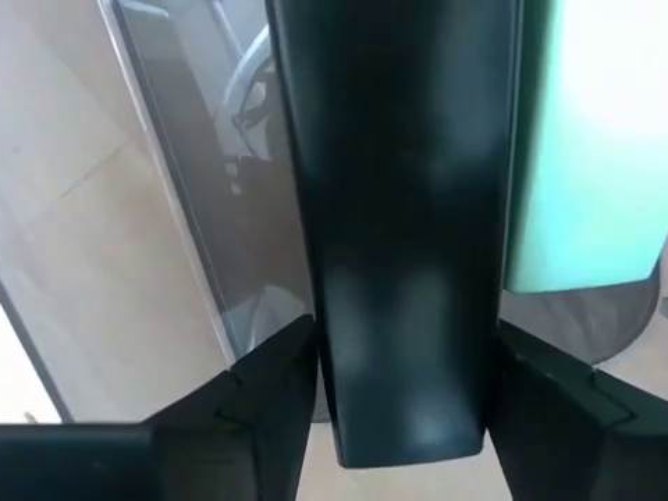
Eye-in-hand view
Input: closer one? the black bar seen at (404, 209) / the spot at (583, 345)
Output: the black bar seen at (404, 209)
Input: closer one? the spot at (107, 313) / the spot at (530, 451)
Output: the spot at (530, 451)
Input: closer one? the spot at (457, 117) / the spot at (224, 231)
Output: the spot at (457, 117)
Input: closer one? the spot at (150, 358) / the spot at (375, 448)
Output: the spot at (375, 448)
Input: Could you work out the distance between the black bar seen at (404, 209) and the spot at (530, 451) (mm)?
Output: 47 millimetres
